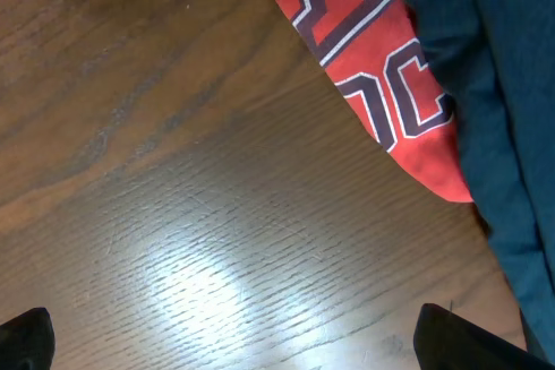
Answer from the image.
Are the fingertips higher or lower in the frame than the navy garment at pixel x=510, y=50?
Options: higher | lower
lower
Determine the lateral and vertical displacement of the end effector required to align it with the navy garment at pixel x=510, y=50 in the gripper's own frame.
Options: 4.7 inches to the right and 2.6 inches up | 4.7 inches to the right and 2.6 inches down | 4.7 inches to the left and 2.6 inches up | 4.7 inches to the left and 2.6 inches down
4.7 inches to the right and 2.6 inches up
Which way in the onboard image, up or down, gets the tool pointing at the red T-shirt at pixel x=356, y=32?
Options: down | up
up
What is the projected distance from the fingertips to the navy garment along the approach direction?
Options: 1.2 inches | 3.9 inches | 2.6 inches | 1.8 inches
3.9 inches
